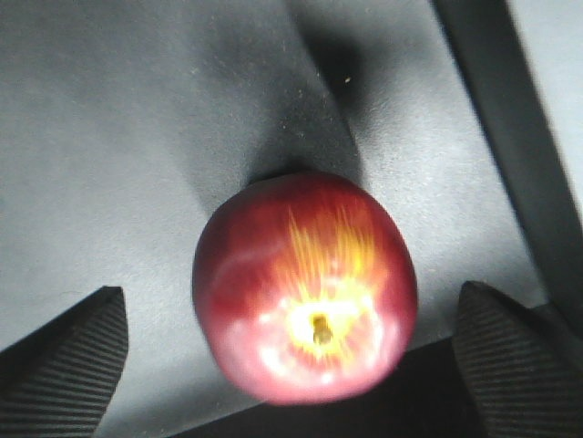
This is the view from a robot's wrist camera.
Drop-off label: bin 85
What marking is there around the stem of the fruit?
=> Yellow streaks
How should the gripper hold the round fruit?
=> Gently, around its sides
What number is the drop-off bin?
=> The drop-off bin is number 85.
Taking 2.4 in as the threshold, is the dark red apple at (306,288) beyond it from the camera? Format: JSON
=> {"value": true}
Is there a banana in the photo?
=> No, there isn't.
